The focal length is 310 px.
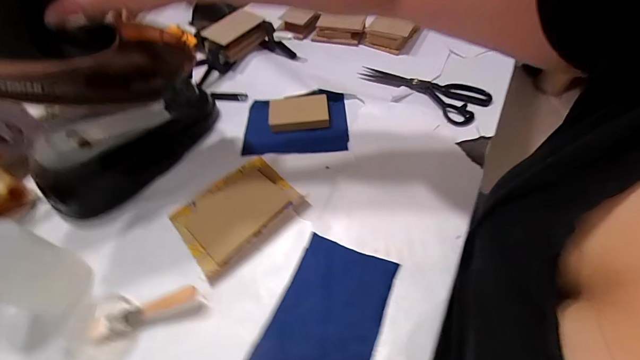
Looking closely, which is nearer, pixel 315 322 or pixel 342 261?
pixel 315 322

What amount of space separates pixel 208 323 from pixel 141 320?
0.268 ft

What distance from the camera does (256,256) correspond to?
42.4 cm

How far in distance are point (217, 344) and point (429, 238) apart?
30.3 cm

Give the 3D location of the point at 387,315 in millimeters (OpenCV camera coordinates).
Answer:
(80, 162, 368)

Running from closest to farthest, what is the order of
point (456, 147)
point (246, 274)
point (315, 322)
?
point (315, 322) < point (246, 274) < point (456, 147)

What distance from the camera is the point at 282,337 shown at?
0.360m

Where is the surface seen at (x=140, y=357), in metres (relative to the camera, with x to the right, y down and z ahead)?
(-0.213, 0.210, 0.364)

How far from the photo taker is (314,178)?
1.621 feet

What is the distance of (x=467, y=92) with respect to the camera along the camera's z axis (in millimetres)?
570

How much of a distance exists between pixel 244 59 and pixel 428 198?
47.9 cm

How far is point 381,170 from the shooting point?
19.41 inches

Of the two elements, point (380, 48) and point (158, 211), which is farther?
point (380, 48)

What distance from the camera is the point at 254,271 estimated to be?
0.414 m

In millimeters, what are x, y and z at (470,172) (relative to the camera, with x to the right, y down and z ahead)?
(237, -12, 482)

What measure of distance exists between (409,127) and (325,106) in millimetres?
156

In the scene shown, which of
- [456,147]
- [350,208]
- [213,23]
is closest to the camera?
[350,208]

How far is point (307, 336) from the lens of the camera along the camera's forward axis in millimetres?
358

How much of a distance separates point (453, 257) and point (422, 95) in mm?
315

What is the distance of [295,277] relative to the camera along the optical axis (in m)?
0.408

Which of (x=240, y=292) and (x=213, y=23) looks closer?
(x=240, y=292)

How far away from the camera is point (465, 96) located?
1.861 feet

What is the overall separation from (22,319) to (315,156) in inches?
17.55
